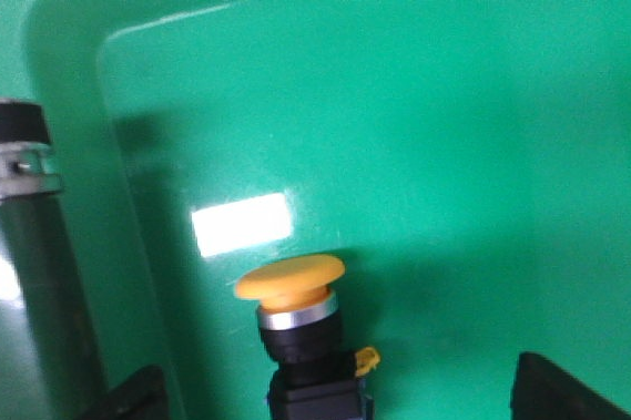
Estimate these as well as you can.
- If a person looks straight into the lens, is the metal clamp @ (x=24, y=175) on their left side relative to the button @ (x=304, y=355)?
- no
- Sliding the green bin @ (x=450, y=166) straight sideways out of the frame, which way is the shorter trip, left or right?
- right
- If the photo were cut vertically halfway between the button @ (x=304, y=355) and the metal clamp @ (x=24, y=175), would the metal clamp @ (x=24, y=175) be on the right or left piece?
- left
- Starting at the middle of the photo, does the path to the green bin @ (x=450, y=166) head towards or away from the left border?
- away from
